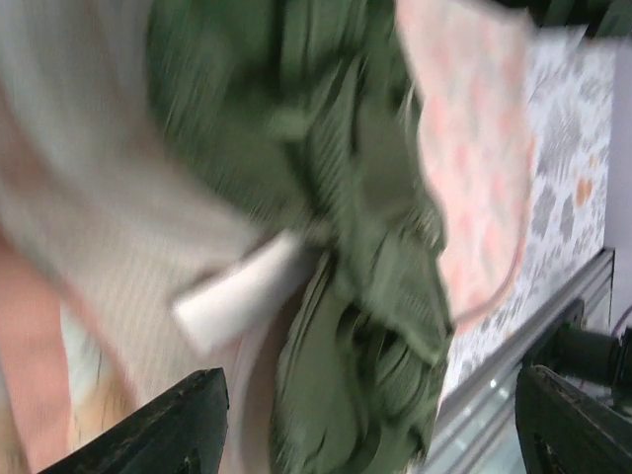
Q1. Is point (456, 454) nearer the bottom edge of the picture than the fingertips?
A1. yes

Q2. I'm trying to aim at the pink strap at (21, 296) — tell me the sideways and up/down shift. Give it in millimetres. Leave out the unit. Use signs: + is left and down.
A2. 102, -3

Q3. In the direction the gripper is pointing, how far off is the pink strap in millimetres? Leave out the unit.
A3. 32

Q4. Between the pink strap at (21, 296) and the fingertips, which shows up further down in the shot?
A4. the fingertips

